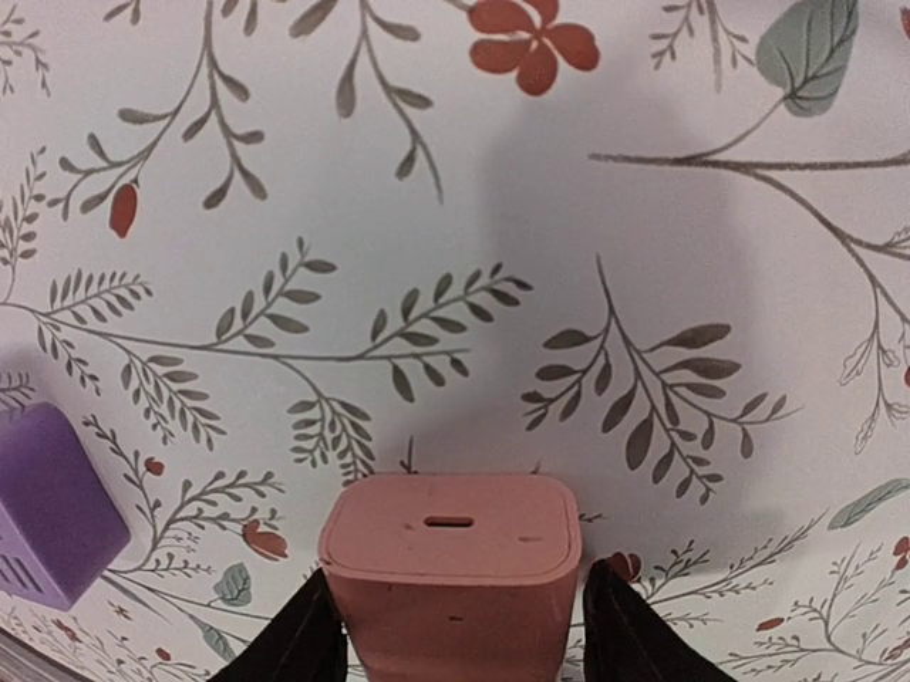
The distance separating the pink block at pixel (x=452, y=567) from the fingertips is 0.030 m.
